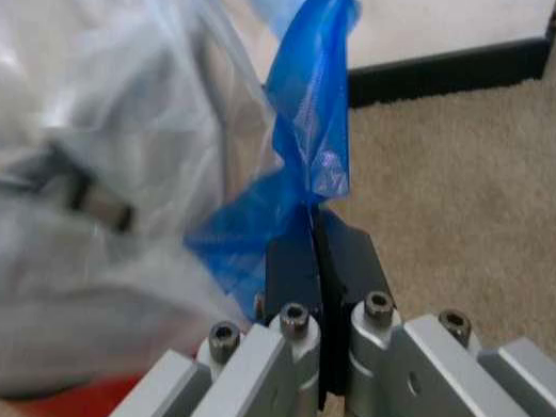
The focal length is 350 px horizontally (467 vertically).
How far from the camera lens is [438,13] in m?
0.465

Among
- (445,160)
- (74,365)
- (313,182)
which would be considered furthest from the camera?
(445,160)

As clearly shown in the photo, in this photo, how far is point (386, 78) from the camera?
0.508m

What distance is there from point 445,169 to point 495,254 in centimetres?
11.0

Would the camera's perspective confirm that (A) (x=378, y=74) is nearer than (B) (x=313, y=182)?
No

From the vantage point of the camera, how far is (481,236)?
0.383m

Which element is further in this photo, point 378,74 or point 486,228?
point 378,74

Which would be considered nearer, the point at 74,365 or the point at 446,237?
the point at 74,365

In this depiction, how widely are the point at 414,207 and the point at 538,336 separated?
0.514 ft

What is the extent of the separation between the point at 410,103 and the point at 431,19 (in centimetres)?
9.0

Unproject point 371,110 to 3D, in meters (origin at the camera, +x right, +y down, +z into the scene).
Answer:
(0.140, -0.110, 0.525)

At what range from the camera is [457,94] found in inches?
20.45

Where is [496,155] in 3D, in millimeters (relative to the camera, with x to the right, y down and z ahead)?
(281, -51, 448)

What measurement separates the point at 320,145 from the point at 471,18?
45.7 cm

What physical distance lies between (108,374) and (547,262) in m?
0.406

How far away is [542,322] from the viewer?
319 mm

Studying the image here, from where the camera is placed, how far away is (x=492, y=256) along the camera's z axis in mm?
367

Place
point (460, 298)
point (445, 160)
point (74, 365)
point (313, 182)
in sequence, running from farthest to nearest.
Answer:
point (445, 160)
point (460, 298)
point (74, 365)
point (313, 182)

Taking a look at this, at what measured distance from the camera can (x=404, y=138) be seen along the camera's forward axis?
1.599 ft

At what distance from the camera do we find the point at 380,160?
1.547 feet

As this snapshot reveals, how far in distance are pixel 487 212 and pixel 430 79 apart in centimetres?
18.2

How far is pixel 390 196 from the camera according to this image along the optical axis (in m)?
0.435

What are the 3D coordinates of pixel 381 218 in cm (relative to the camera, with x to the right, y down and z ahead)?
(12.4, 0.9, 41.9)
